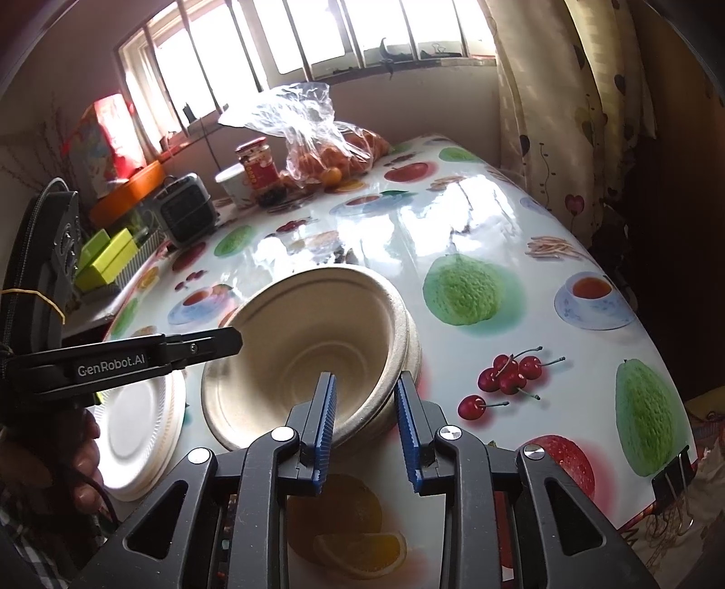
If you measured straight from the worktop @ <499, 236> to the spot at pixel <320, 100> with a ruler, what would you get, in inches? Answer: ~18.7 inches.
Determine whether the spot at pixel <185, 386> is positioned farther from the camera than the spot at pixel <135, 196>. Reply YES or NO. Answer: NO.
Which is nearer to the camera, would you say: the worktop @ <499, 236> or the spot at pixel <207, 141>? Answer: The worktop @ <499, 236>.
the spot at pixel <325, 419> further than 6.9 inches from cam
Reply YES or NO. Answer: NO.
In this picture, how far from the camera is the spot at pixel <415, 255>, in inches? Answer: ~11.3 inches.
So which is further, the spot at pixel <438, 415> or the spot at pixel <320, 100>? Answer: The spot at pixel <320, 100>.
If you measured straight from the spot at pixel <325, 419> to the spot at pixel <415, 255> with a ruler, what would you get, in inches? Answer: ~9.0 inches.
